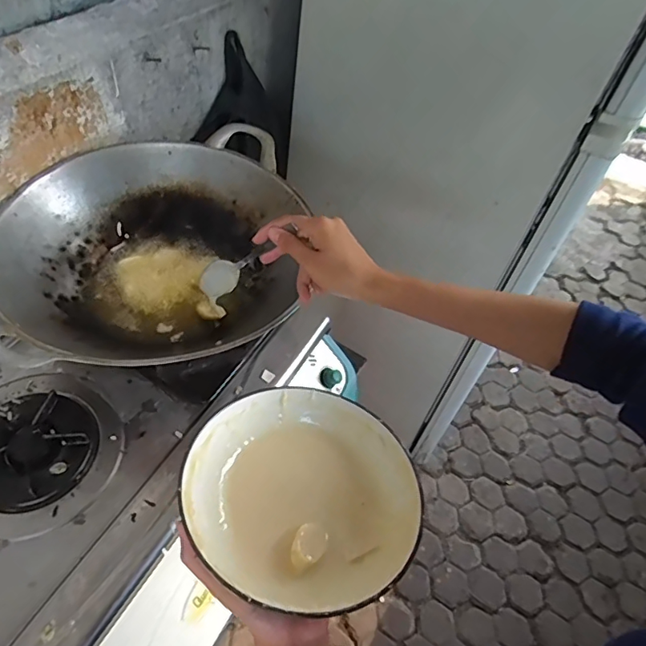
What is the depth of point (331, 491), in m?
0.35
